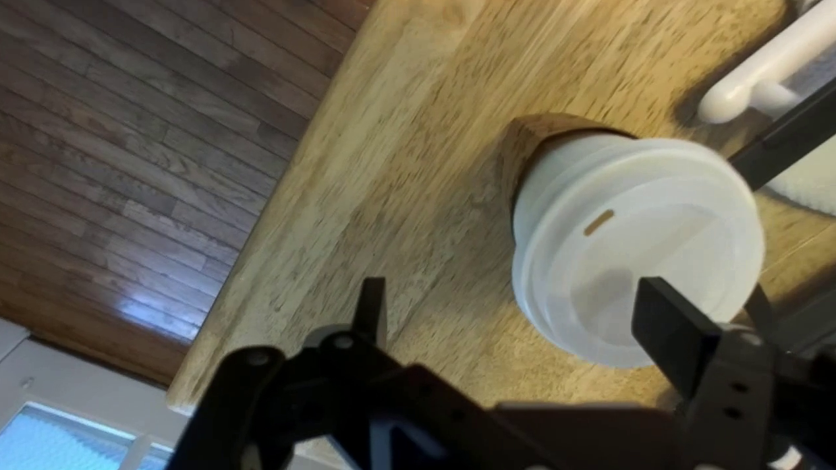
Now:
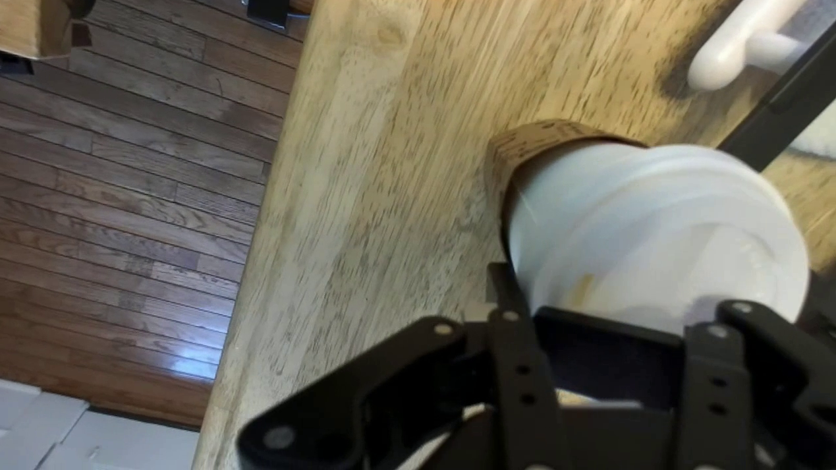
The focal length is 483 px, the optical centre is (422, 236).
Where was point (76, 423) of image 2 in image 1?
[14, 349]
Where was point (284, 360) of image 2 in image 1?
[285, 298]
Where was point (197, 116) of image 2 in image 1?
[203, 62]
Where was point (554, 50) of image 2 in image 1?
[590, 60]
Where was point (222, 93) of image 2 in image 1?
[233, 43]
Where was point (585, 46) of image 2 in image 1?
[617, 63]
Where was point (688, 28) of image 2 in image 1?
[706, 66]
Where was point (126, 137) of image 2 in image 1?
[125, 68]
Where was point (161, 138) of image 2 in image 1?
[161, 77]
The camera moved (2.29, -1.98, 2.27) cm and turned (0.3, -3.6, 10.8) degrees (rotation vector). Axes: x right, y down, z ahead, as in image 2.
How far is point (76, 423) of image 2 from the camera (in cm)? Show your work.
Match in image 1: (14, 349)
Lens distortion: small
Without the rotation = (14, 349) rotated by (-0.3, 3.6, -10.8) degrees = (89, 415)
Disparity in x = 89 - 76 = 13 px
Pixels from centre = 89 - 422 = -333 px
Depth = (focal length * move right - pixels from centre * move ahead) / disparity = (483 * 2.29 - (-333) * 2.27) / 13 = (1106.07 - (-755.91)) / 13 = 1861.98 / 13 = 143.2 cm
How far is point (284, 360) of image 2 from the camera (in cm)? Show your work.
Match in image 1: (285, 298)
Lens distortion: small
Without the rotation = (285, 298) rotated by (-0.3, 3.6, -10.8) degrees = (331, 321)
Disparity in x = 331 - 284 = 47 px
Pixels from centre = 331 - 422 = -91 px
Depth = (focal length * move right - pixels from centre * move ahead) / disparity = (483 * 2.29 - (-91) * 2.27) / 47 = (1106.07 - (-206.57)) / 47 = 1312.64 / 47 = 27.9 cm
